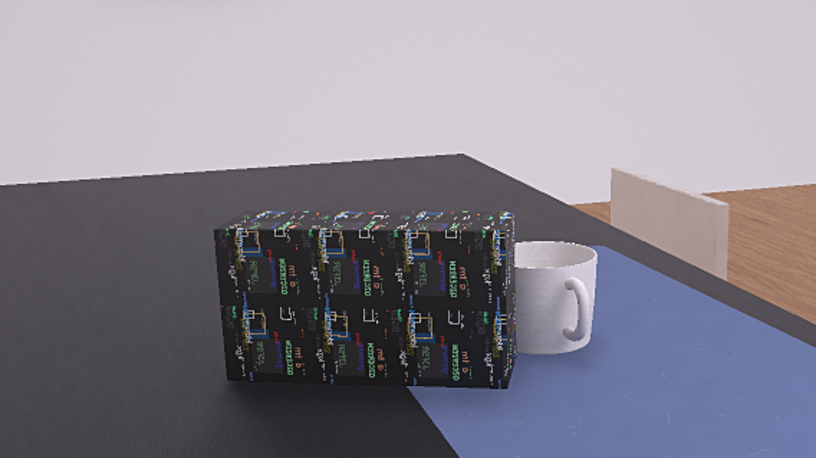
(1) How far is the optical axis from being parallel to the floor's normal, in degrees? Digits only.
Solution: 77
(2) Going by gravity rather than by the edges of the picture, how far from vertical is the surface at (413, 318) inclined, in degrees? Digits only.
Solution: 0
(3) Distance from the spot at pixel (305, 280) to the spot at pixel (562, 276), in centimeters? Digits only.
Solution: 21.6
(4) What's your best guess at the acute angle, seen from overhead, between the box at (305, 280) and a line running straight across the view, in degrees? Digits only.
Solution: 12
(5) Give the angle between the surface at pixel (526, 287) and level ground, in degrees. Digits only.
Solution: 87
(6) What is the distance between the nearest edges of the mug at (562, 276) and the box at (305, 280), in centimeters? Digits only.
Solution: 0.8
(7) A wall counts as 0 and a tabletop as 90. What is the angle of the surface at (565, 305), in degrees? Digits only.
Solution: 4
